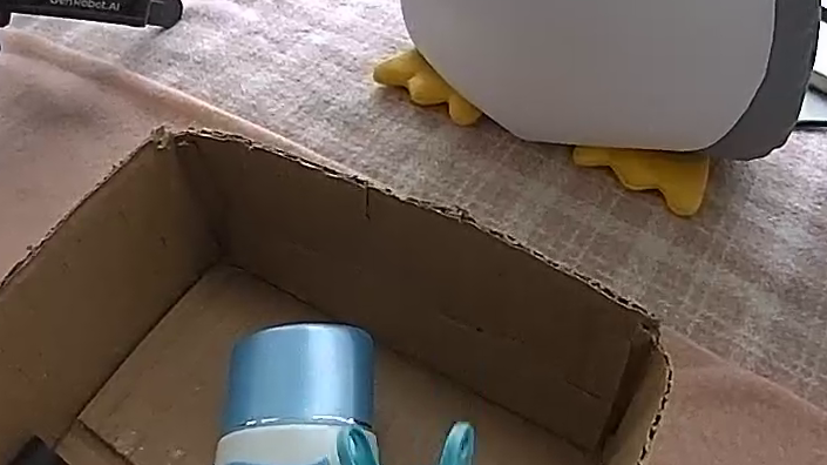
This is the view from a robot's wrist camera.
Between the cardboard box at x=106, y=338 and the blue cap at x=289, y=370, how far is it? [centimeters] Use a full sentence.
The real-world distance between the blue cap at x=289, y=370 and the cardboard box at x=106, y=338 is approximately 7.9 centimeters.
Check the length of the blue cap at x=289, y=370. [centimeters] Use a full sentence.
The longest visible dimension of the blue cap at x=289, y=370 is 4.0 centimeters.
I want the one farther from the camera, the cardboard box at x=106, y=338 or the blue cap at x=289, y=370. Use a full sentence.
Checking the cardboard box at x=106, y=338 against the blue cap at x=289, y=370, the farther from the camera turns out to be the cardboard box.
